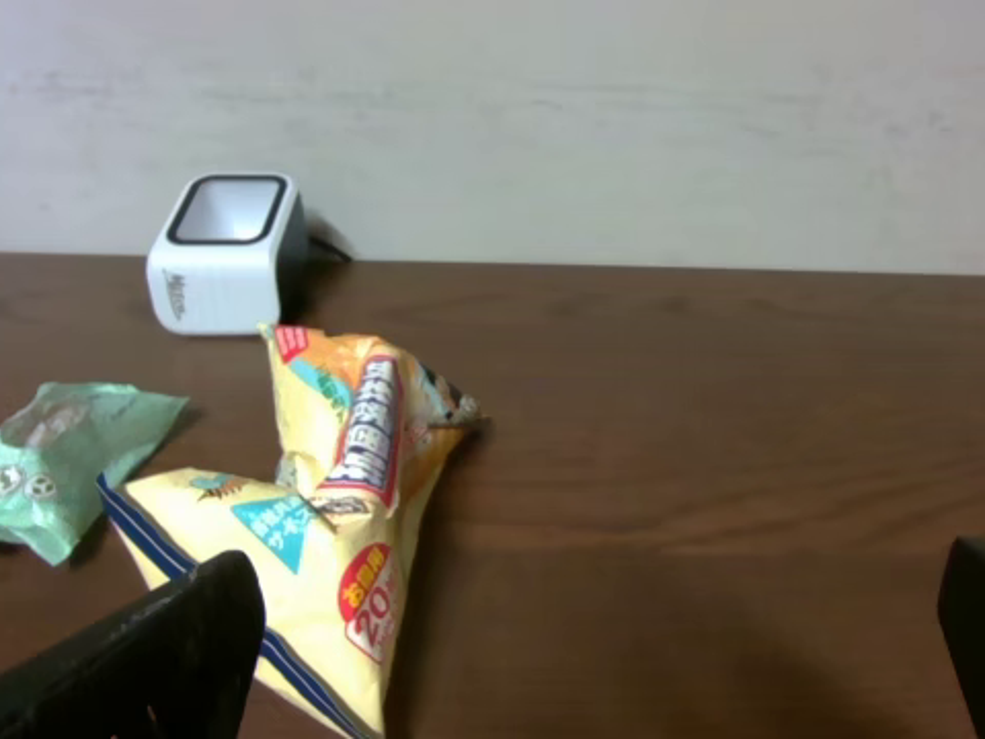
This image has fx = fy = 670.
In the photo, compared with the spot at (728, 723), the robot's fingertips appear higher.
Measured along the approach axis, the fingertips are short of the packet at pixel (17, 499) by 16.4 centimeters.
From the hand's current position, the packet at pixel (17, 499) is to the left.
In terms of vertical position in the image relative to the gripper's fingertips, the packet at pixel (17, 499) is further up.
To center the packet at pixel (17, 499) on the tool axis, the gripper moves 25.1 centimeters left and 10.2 centimeters down.
